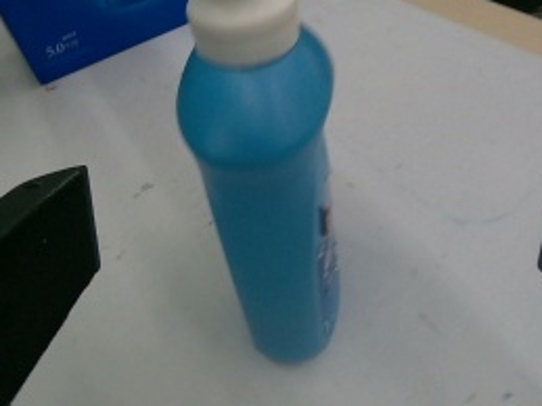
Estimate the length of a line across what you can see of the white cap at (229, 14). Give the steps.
True size ≈ 3.2 cm
Edges: (187, 14), (296, 14)
Size in pixels = 296 - 187 = 109 px
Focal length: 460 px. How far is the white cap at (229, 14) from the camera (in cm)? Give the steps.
Depth = focal length * true size / size in pixels = 460 * 3.2 / 109 = 13.5 cm
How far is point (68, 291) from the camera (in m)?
0.082
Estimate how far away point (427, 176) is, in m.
0.317
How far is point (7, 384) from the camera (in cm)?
6.6
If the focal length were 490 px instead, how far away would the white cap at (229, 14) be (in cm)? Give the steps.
Depth = focal length * true size / size in pixels = 490 * 3.2 / 109 = 14.4 cm
